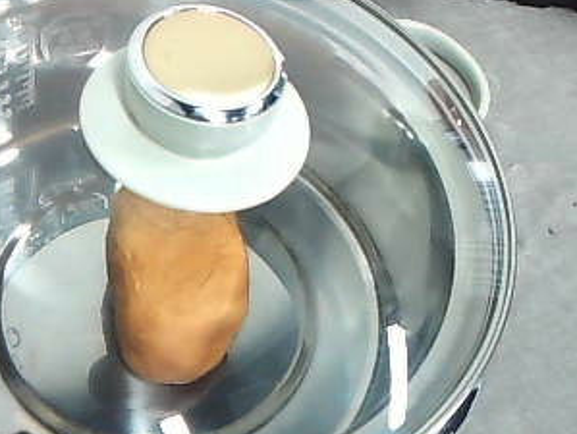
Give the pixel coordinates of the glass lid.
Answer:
(369, 182)

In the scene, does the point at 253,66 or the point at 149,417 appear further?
the point at 149,417

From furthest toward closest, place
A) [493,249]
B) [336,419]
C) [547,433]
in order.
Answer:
[547,433], [336,419], [493,249]

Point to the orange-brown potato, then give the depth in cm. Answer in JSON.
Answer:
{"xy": [178, 286], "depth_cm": 32.4}

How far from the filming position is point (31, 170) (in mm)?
392

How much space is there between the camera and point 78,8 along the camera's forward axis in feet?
1.209

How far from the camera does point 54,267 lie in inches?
15.64

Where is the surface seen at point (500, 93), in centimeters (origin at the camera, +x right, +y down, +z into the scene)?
(14.0, -8.2, 57.0)

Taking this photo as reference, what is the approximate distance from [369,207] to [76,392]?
15.1 cm

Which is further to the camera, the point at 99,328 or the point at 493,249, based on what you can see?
the point at 99,328

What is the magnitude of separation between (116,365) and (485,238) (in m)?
0.164

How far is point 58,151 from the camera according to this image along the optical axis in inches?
15.70

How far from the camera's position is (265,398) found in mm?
382

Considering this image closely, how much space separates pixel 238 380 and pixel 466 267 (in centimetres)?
11.9

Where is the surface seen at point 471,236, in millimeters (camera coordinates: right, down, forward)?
(70, 7, 330)

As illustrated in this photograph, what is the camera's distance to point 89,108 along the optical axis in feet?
0.916

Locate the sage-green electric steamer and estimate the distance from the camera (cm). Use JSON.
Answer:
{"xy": [120, 278], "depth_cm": 33.5}

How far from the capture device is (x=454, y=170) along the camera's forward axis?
348 mm

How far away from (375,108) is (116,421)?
169mm

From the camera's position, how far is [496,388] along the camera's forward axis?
0.443 metres
